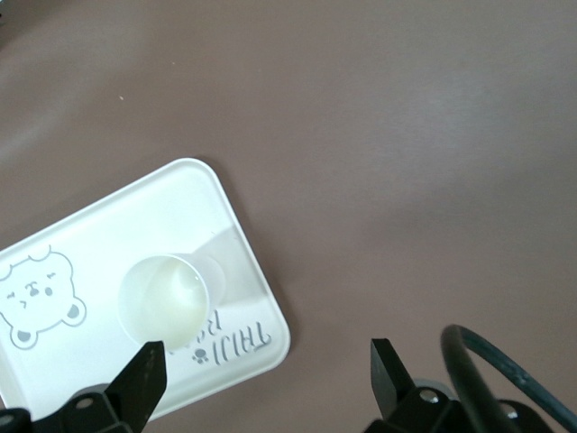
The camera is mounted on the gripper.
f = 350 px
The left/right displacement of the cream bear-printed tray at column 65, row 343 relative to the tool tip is 22.7 cm left.
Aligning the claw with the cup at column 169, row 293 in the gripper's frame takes 10.5 cm left and 3.3 cm down.
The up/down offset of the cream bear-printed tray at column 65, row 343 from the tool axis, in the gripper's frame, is 9.7 cm down.
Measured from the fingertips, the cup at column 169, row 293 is 20.3 cm away.
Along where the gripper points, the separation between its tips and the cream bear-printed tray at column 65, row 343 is 19.6 cm.
